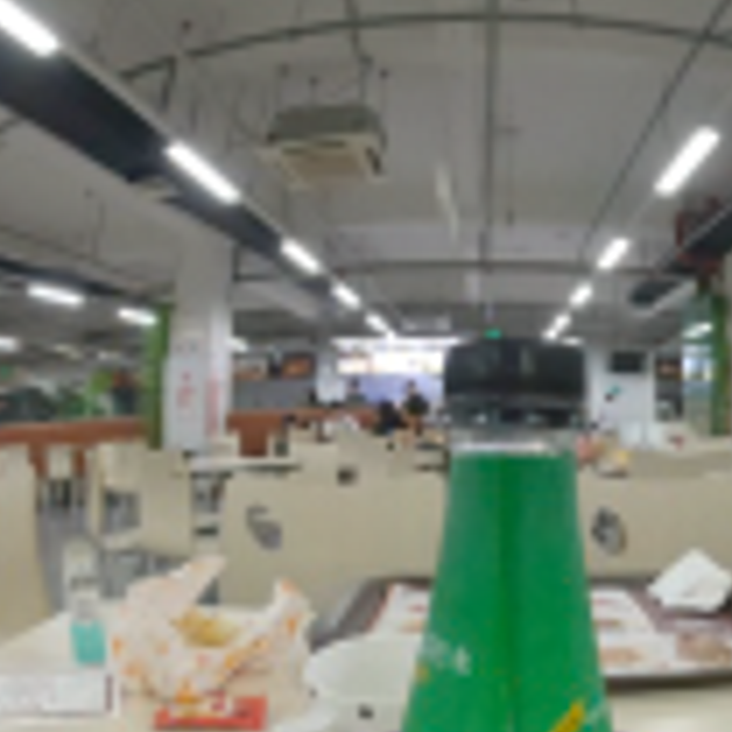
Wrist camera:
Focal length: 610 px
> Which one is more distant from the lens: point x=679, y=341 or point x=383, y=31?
point x=679, y=341
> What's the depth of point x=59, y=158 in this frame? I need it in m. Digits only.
4.84
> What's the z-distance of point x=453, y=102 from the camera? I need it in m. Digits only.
4.56
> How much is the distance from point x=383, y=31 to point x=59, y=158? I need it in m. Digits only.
3.06
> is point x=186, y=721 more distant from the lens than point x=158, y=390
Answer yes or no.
No.
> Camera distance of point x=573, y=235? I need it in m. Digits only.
7.01
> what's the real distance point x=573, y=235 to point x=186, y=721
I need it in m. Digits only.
7.35
